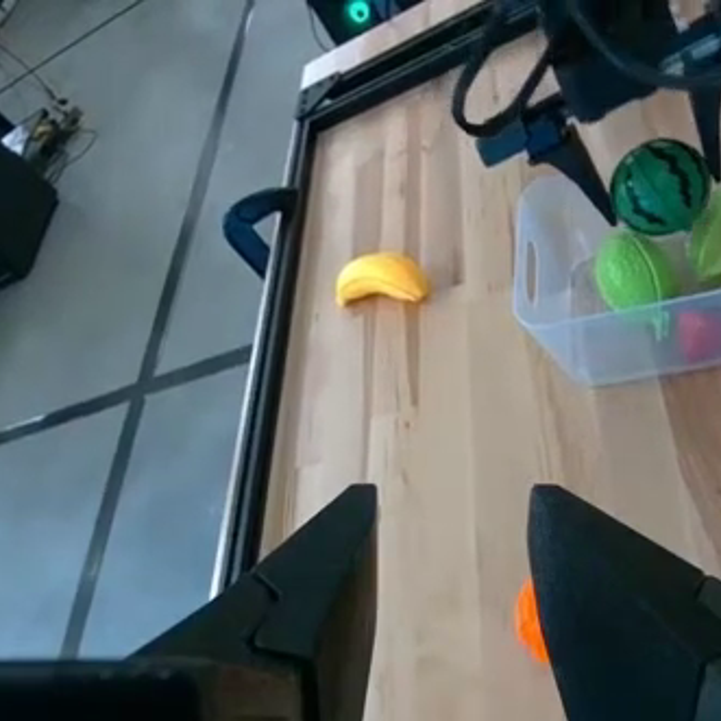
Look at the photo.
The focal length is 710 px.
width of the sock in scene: not in the image
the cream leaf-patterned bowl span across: not in the image
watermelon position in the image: (658, 184)
